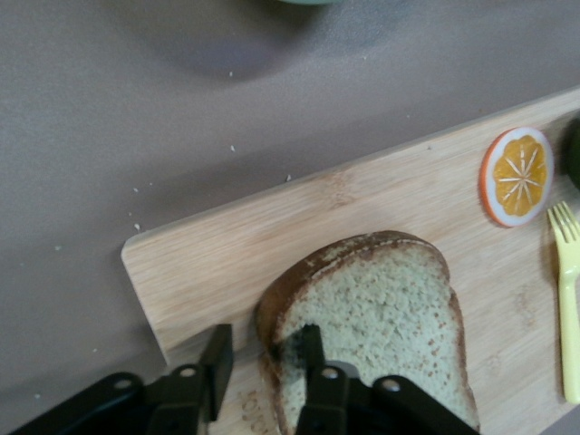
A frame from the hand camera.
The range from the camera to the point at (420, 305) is 18 cm.
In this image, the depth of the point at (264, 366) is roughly 16 cm.
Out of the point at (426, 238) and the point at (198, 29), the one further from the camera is the point at (426, 238).
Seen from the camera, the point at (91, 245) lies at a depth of 15 cm.
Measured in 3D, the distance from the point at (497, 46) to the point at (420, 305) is 16 cm.
